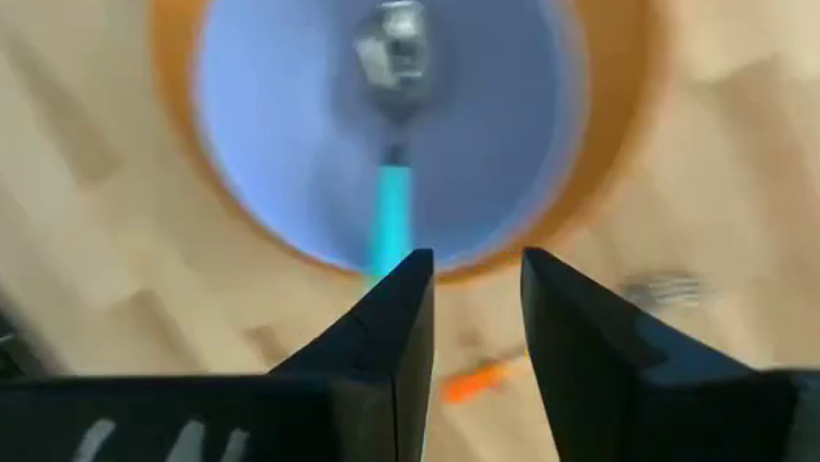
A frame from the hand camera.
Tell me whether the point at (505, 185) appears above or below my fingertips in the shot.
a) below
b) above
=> b
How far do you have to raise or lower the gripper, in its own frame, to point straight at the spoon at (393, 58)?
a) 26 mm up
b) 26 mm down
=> a
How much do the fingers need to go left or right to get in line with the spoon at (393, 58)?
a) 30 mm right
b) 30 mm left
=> b
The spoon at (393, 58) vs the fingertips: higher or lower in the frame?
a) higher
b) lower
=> a
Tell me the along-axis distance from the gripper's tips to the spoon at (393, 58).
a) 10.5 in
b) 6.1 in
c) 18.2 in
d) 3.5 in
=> b
